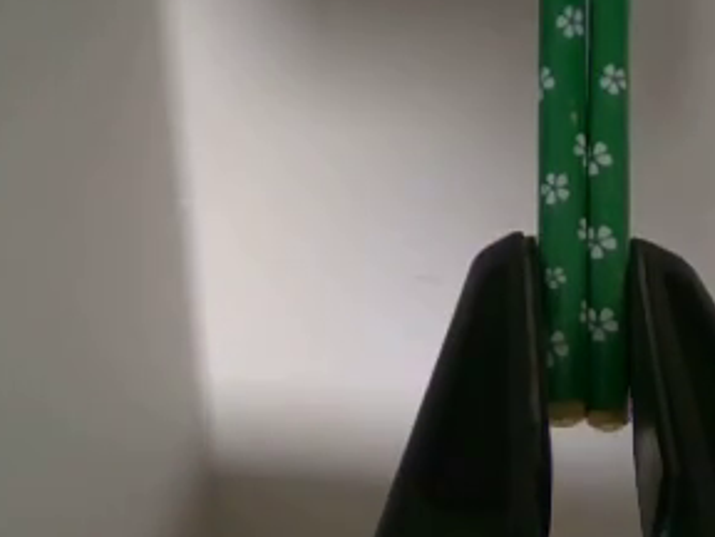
(1) Estimate the real-world distance between the spot at (x=348, y=11) and the spot at (x=351, y=207). Round it.
Solution: 5 cm
(2) Range to the spot at (x=351, y=200)? Round it.
Solution: 22 cm
(3) I'd like to know the distance between the spot at (x=55, y=371) and the spot at (x=351, y=200). Round it.
Solution: 8 cm
(4) Who's farther from the camera here, the spot at (x=55, y=371) or the spot at (x=311, y=152)?
Solution: The spot at (x=311, y=152)
(5) How far apart are the spot at (x=140, y=244) and the spot at (x=78, y=483) in real space, point to point? Round it.
Solution: 6 cm
(6) distance camera the spot at (x=140, y=244)
Round it.
Solution: 21 cm
(7) The spot at (x=351, y=207) is how far from the camera? Round it.
Solution: 22 cm
